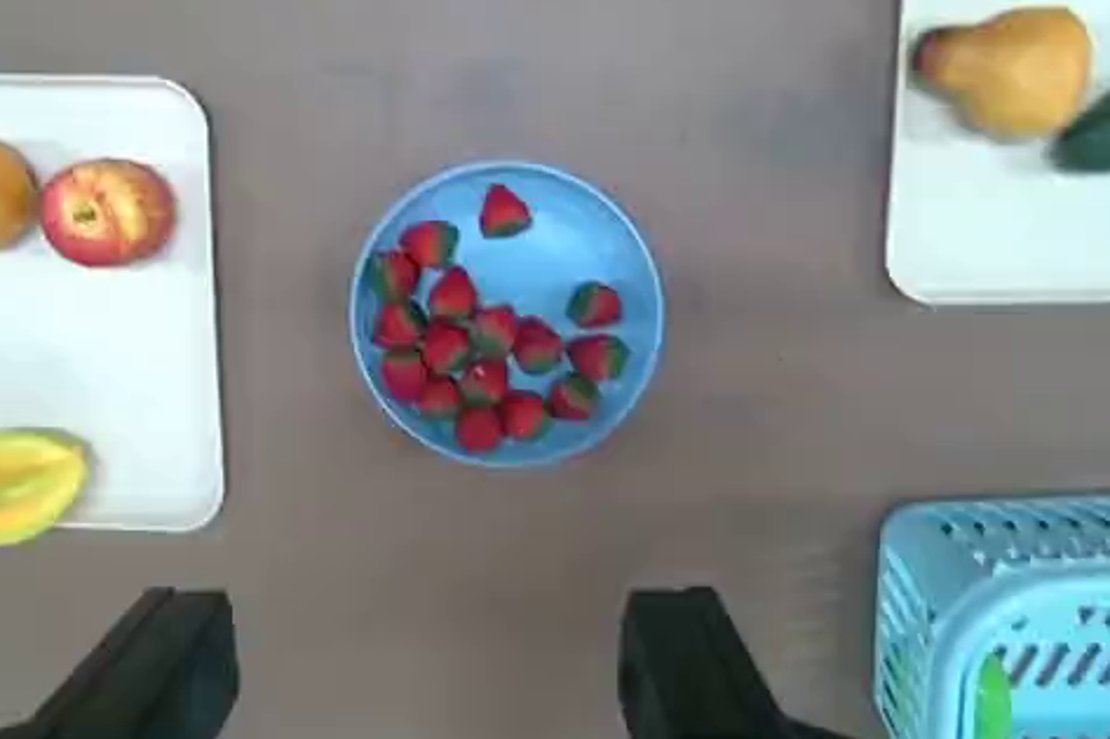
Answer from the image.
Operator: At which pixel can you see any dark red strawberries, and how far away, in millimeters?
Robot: (482, 353), 584 mm
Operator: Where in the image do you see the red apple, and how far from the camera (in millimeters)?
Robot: (106, 214), 541 mm
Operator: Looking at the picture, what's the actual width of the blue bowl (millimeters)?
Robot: Looks like 199 mm.
